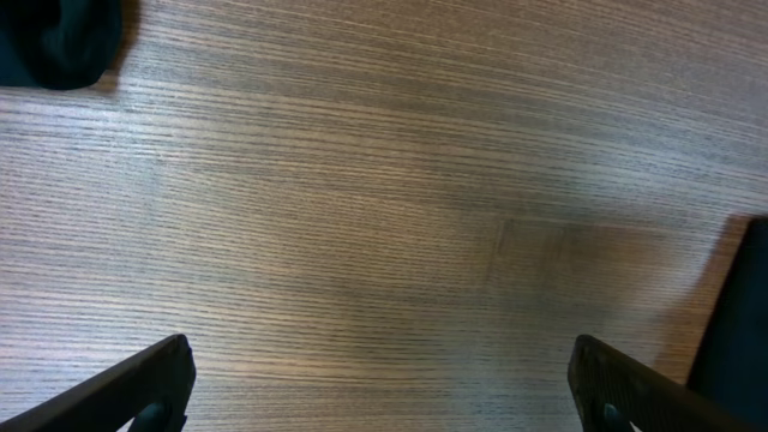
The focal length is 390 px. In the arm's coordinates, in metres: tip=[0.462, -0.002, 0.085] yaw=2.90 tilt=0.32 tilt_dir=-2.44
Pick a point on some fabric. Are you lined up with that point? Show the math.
Fabric: at (60, 34)
Going straight down, the gripper lands at: (344, 249)
Error right in the image ~ -0.097 m
Error up in the image ~ 0.086 m
Image right, in the arm's axes = (cos(yaw), sin(yaw)) = (cos(2.90), sin(2.90)) = (-0.971, 0.239)
Image up, in the arm's axes = (-sin(yaw), cos(yaw)) = (-0.239, -0.971)
Move = error right * image right + error up * image up = -0.097 * (-0.971, 0.239) + 0.086 * (-0.239, -0.971) = (0.074, -0.107) m
New position = tip + move = (0.462, -0.002) + (0.074, -0.107) = (0.536, -0.109) m
Length of the move = sqrt(0.074**2 + (-0.107)**2) = 0.130 m
Lined up (within 0.02 m)? 0.130 >= 0.02, so no
